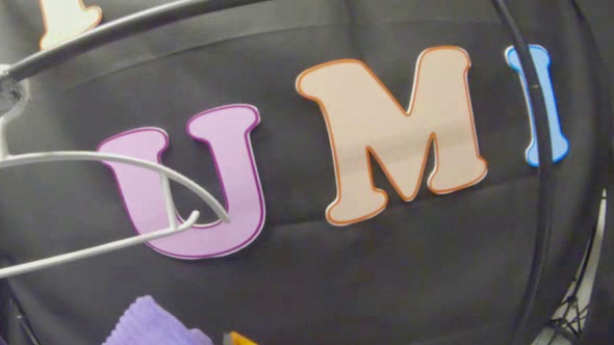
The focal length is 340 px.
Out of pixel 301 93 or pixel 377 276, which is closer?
pixel 301 93

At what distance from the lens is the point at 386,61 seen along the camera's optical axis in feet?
1.801

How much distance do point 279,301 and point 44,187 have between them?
1.702 ft

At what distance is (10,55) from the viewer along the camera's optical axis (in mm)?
469

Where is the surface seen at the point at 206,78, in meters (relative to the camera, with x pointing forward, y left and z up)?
(0.540, 0.165, 0.189)

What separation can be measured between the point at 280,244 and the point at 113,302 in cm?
36.1

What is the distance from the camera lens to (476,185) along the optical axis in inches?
23.79

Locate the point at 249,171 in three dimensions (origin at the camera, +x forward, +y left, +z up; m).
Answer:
(0.562, 0.098, 0.001)

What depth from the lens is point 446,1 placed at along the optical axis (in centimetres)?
55.5

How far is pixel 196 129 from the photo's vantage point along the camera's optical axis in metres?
0.544

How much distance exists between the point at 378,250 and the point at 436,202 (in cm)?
15.1

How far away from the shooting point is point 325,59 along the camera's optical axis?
54.2cm

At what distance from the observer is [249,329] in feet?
1.945

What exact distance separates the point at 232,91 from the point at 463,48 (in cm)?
46.1

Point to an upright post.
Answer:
(544, 212)

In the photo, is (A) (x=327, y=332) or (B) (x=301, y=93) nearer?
(B) (x=301, y=93)

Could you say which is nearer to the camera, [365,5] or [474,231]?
[365,5]

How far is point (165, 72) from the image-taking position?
21.04 inches
